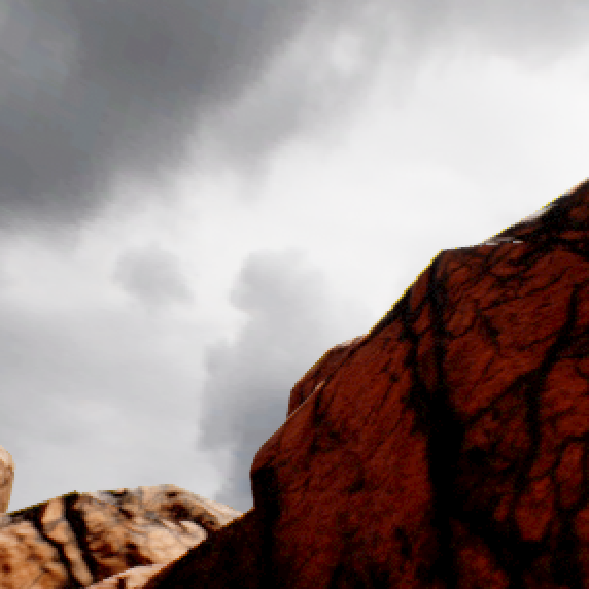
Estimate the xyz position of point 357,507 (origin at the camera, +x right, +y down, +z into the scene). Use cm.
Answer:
(94, 352, 1104)

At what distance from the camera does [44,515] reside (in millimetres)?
36603

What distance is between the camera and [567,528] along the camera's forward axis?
759 centimetres

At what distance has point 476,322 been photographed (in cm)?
1116

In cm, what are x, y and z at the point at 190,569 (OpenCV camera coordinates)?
(-187, 487, 1123)

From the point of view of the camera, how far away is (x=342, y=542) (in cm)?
1082

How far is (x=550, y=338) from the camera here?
9.73m

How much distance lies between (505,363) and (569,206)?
18.9 feet

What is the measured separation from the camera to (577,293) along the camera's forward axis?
996 cm

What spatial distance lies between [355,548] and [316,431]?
10.6ft

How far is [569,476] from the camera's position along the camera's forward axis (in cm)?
795

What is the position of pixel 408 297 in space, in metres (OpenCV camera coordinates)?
(2.16, 0.11, 14.17)

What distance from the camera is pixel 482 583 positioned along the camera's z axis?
26.6 feet

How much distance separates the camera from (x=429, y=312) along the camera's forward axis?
42.5 ft
